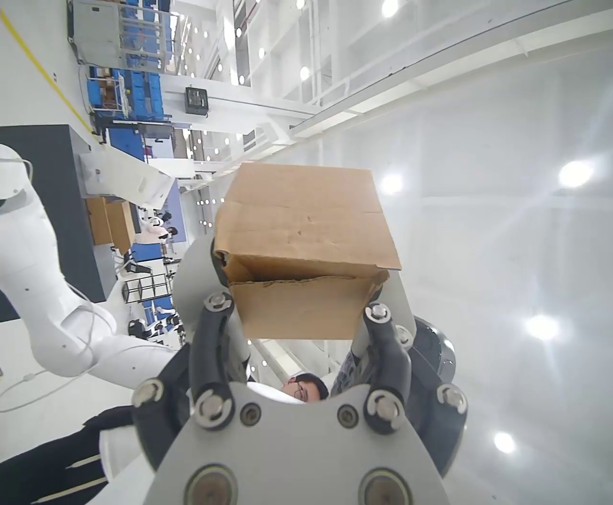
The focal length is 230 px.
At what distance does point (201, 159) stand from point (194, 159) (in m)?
0.245

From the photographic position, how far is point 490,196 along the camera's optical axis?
381.0 cm

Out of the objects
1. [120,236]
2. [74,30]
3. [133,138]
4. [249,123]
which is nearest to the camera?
[120,236]

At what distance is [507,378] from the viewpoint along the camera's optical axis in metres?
3.702

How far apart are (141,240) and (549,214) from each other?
708.3 centimetres

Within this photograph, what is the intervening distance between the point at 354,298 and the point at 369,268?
19mm

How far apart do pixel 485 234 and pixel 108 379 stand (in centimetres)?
511.7

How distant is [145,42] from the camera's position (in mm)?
4591

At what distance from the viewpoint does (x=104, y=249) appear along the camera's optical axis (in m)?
1.120

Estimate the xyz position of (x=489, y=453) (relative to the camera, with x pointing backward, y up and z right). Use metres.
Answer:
(-3.099, -2.982, 2.866)

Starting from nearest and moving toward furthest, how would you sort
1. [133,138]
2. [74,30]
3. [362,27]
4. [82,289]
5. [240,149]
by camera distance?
[82,289] < [74,30] < [362,27] < [133,138] < [240,149]

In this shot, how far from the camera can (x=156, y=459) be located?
56 mm

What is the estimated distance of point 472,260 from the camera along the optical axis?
4.126 metres

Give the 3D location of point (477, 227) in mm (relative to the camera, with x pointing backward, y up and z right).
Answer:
(-4019, 505, 3217)

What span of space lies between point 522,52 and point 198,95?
718.2 cm

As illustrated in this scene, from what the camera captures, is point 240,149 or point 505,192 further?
point 240,149

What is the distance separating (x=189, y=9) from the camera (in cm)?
563.0

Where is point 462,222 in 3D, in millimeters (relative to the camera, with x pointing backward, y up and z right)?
(-4205, 624, 3067)

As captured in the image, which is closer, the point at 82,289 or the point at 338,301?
the point at 338,301

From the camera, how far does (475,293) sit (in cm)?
411.7

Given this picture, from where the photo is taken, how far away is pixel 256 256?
0.096m

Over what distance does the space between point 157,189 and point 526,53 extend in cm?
531.5

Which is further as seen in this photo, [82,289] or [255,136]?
[255,136]
